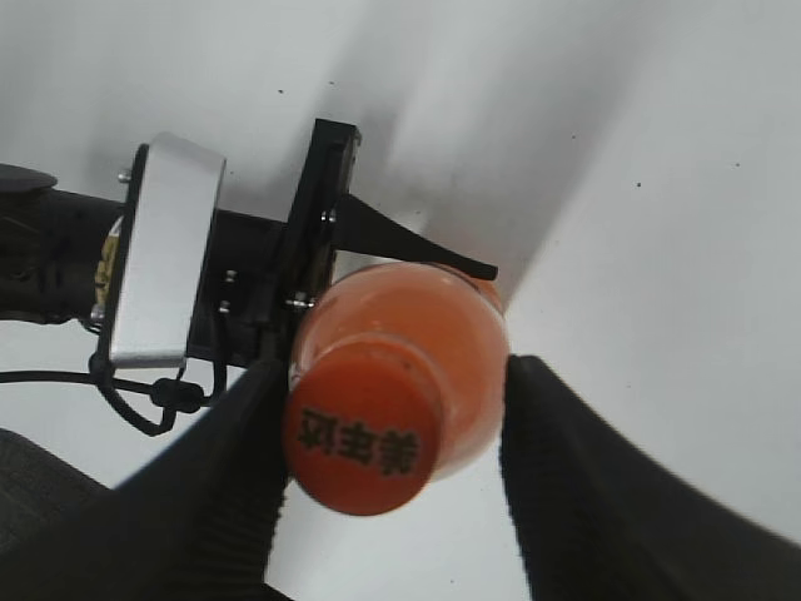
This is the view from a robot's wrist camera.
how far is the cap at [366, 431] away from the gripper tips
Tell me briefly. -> 1.8 cm, roughly.
